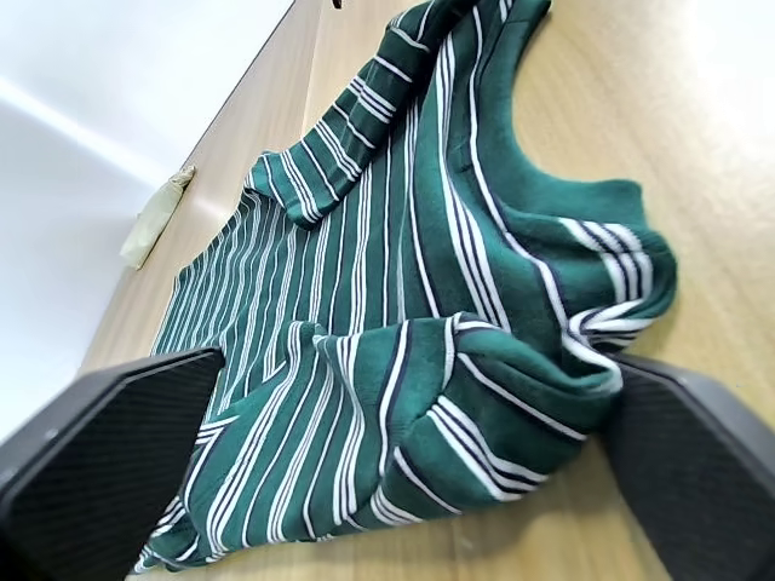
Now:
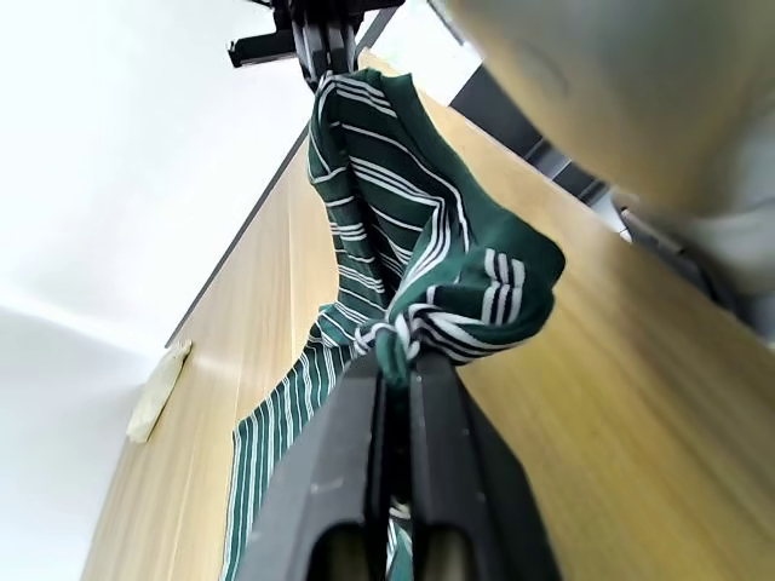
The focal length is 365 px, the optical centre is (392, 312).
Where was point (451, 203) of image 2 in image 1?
moved
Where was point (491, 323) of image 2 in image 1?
moved
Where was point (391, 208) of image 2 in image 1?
moved
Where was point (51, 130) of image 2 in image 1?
out of view
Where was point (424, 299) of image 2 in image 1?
moved
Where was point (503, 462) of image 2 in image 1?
on the gripper
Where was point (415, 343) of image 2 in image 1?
moved
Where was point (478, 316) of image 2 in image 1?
moved
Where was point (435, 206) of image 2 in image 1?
moved
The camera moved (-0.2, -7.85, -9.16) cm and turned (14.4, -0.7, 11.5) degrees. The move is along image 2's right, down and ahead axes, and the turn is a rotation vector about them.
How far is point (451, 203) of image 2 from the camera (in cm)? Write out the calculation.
Same point in image 1: it moved, so can't triangulate
Estimated depth ≈ 13.2 cm
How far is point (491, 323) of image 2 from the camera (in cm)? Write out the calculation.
Same point in image 1: it moved, so can't triangulate
Estimated depth ≈ 8.7 cm
